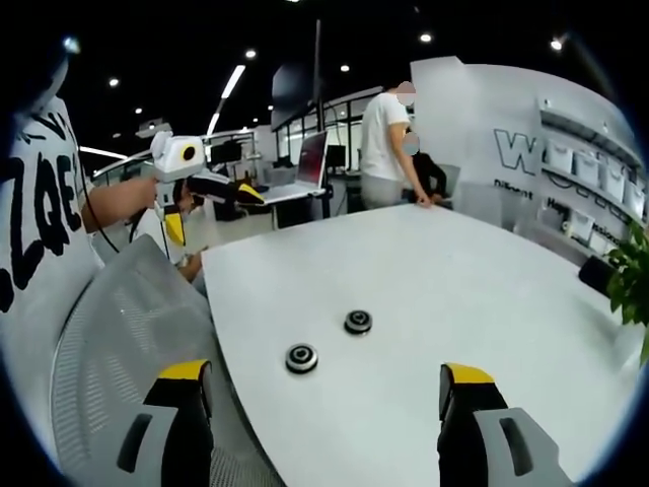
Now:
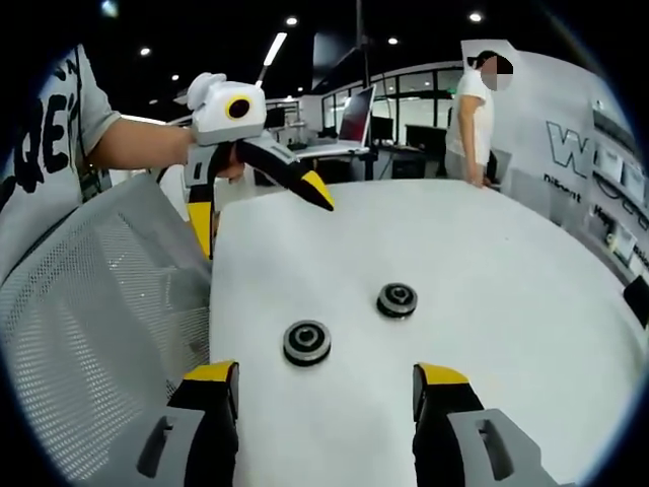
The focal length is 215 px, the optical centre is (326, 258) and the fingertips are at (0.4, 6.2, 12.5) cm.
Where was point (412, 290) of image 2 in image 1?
[367, 314]
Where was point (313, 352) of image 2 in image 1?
[306, 363]
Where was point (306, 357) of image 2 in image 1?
[302, 367]
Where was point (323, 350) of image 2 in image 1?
[313, 362]
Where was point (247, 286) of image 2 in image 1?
[239, 319]
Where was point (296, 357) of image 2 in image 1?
[295, 368]
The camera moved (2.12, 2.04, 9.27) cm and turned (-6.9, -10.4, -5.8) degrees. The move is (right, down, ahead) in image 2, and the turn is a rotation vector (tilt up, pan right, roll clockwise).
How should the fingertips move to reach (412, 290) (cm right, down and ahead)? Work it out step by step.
Same point in image 1: (367, 314)
Lens distortion: small
With the camera's turn undone = (367, 314) rotated by (6.9, 10.4, 5.8) degrees = (403, 295)
Disparity in x = 403 - 412 = -9 px, too small to triangulate
Depth ≈ 22.0 cm
Right of the camera ≈ 9.3 cm
Down from the camera ≈ 3.5 cm
From the fingertips = (right, down, depth) - fingertips = (9.3, 3.5, 22.0) - (0.4, 6.2, 12.5) = (8.9, -2.7, 9.5) cm
Between the fingers? no
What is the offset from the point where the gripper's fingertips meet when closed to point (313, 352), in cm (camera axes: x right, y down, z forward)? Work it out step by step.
Same point in image 1: (306, 363)
Lens distortion: too large to triangulate
Depth ≈ 16.4 cm
Right of the camera ≈ -1.1 cm
Down from the camera ≈ 7.6 cm
From the fingertips = (right, down, depth) - fingertips = (-1.1, 7.6, 16.4) - (0.4, 6.2, 12.5) = (-1.5, 1.4, 3.9) cm
Between the fingers? no
